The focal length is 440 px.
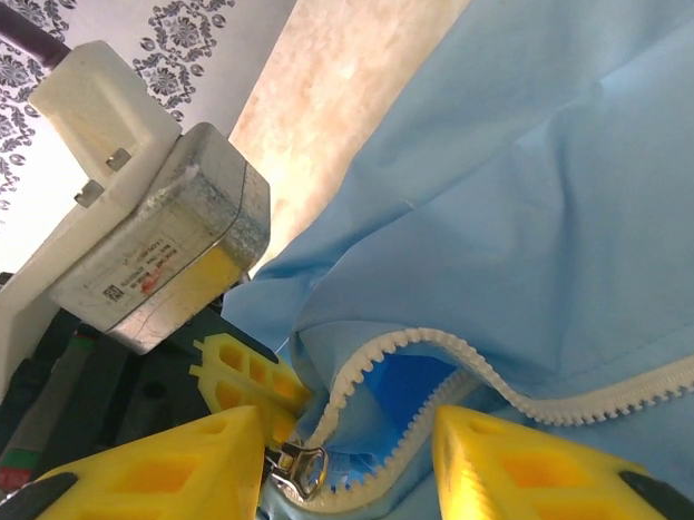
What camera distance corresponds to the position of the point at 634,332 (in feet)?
0.396

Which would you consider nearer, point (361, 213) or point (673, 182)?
point (673, 182)

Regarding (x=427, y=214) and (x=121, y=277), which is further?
(x=427, y=214)

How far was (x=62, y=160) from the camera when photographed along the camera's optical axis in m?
0.500

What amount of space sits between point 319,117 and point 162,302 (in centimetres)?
27.1

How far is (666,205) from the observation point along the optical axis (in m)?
0.120

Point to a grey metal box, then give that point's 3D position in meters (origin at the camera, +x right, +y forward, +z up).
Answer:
(168,256), at (-0.036, 0.088, 0.001)

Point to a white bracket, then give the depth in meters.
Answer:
[95,100], 0.099 meters

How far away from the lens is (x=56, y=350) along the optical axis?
11.6 centimetres

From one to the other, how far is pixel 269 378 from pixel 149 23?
1.508ft

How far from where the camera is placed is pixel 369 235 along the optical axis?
18.1 centimetres

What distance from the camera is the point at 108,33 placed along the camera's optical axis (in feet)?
1.482

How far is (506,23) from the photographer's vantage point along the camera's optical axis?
16.3 cm

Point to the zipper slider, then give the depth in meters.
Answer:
(297,472), 0.111 meters

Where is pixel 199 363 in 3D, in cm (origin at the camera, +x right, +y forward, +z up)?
(-4.6, 13.7, -3.3)

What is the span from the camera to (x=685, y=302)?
0.370ft

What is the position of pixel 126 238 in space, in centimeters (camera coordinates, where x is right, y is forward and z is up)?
(-4.2, 8.3, 0.4)

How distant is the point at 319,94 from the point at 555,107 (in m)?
0.227

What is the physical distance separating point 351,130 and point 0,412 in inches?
9.77

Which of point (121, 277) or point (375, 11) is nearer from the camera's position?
point (121, 277)
